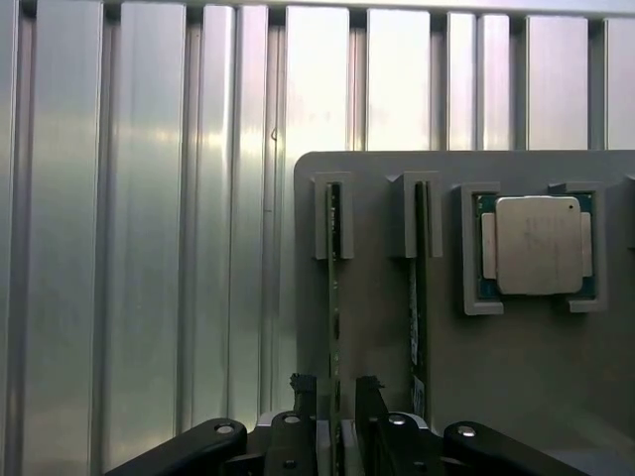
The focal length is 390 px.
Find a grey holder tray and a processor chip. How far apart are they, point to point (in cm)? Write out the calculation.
Grey holder tray: pixel (496, 398), depth ≈ 18.0 cm
Processor chip: pixel (536, 245), depth ≈ 16.8 cm
Gap in the image plane ≈ 7.2 cm
Depth gap = 18.0 - 16.8 = 1.2 cm
Total distance = √(gap in the image plane² + depth gap²) = √(7.2² + 1.2²) = 7.3 cm
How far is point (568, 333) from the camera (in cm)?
18.1
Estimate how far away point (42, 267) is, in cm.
18.1
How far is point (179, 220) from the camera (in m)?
0.184
